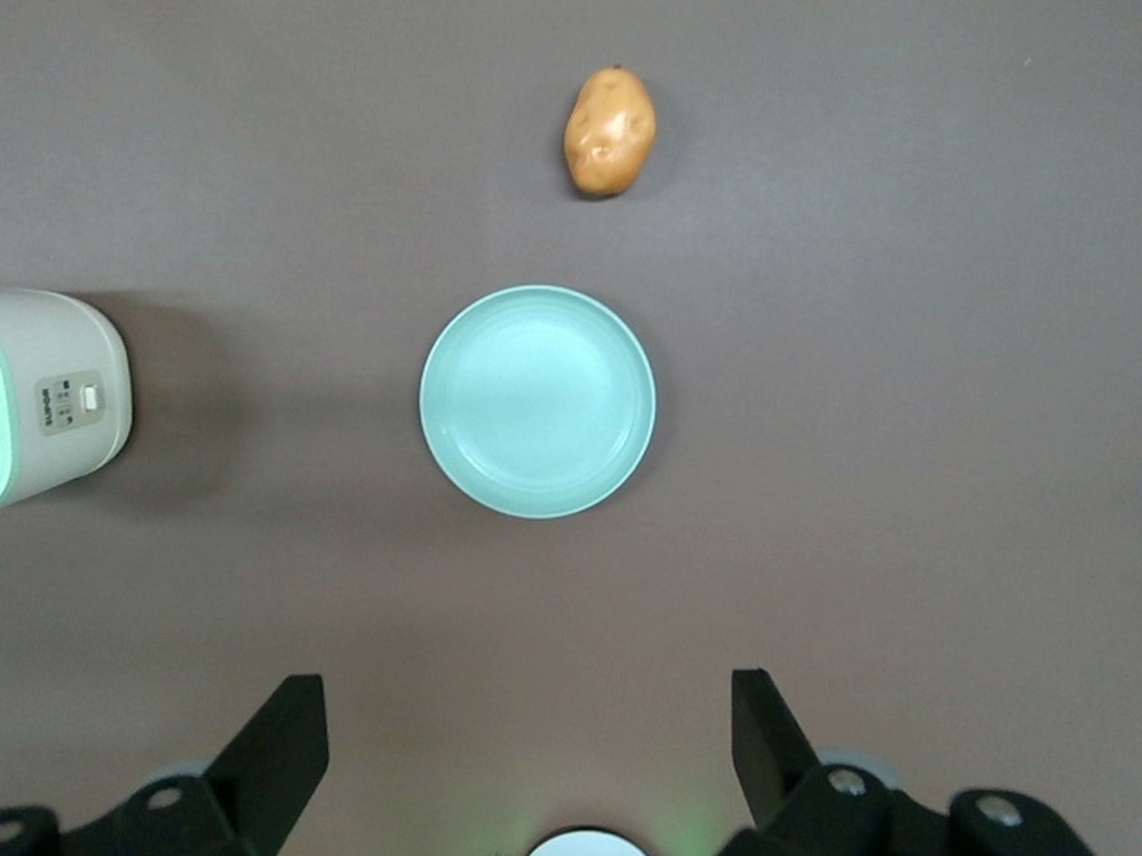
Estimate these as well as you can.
If your backpack had only a little room left, which would be harder to squeeze in: the green plate at [537, 384] or the potato at [612, 125]?
=> the green plate
If a camera's view just spans the potato at [612, 125], would the green plate at [537, 384] at that same distance fit inside it too?
=> no
